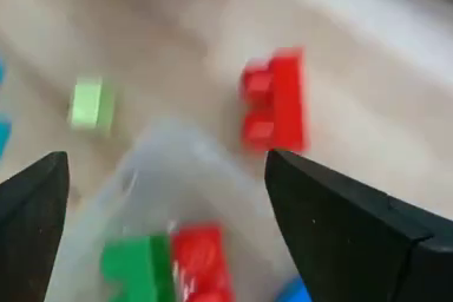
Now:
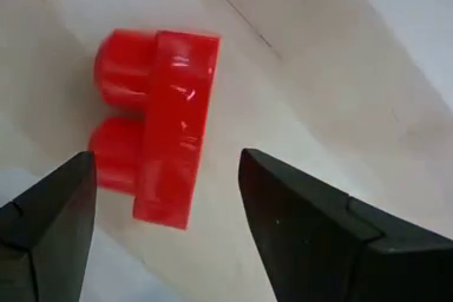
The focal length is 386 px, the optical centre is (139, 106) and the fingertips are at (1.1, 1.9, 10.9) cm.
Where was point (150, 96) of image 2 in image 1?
[273, 87]
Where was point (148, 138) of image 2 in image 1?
[276, 105]
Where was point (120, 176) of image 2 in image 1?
[264, 132]
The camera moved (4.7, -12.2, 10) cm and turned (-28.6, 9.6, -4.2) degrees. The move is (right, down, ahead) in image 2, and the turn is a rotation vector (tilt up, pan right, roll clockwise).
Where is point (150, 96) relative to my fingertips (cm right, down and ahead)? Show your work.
Same point in image 1: (273, 87)
Lens distortion: small
Without the rotation = (273, 87) rotated by (28.6, -9.6, 4.2) degrees = (227, -114)
Shift in y = -114 - 96 = -210 px
Pixels from centre = -114 - 106 = -220 px
Depth = (focal length * move down - pixels from centre * move ahead) / shift = (386 * (-12.2) - (-220) * 10) / (-210) = (-4709.2 - (-2200)) / (-210) = -2509.2 / (-210) = 11.9 cm
Right of the camera = (x - centre x) * depth / focal length = (150 - 139) * 11.9 / 386 = 0.3 cm
Down from the camera = (y - centre y) * depth / focal length = (96 - 106) * 11.9 / 386 = -0.3 cm
Offset = (right, down, depth) - fingertips = (0.3, -0.3, 11.9) - (1.1, 1.9, 10.9) = (-0.8, -2.2, 1.0) cm
Between the fingers? no
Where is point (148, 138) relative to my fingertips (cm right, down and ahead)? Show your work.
Same point in image 1: (276, 105)
Lens distortion: small
Without the rotation = (276, 105) rotated by (28.6, -9.6, 4.2) degrees = (225, -91)
Shift in y = -91 - 138 = -229 px
Pixels from centre = -91 - 106 = -197 px
Depth = (focal length * move down - pixels from centre * move ahead) / shift = (386 * (-12.2) - (-197) * 10) / (-229) = (-4709.2 - (-1970)) / (-229) = -2739.2 / (-229) = 12.0 cm
Right of the camera = (x - centre x) * depth / focal length = (148 - 139) * 12.0 / 386 = 0.3 cm
Down from the camera = (y - centre y) * depth / focal length = (138 - 106) * 12.0 / 386 = 1.0 cm
Offset = (right, down, depth) - fingertips = (0.3, 1.0, 12.0) - (1.1, 1.9, 10.9) = (-0.8, -0.9, 1.1) cm
Between the fingers? maybe
